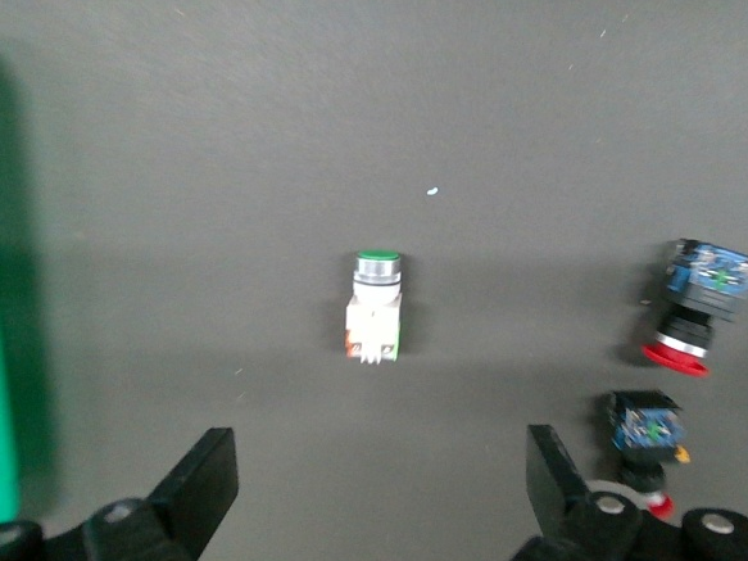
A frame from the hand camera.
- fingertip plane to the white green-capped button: 0.12 m.
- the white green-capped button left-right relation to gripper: Left.
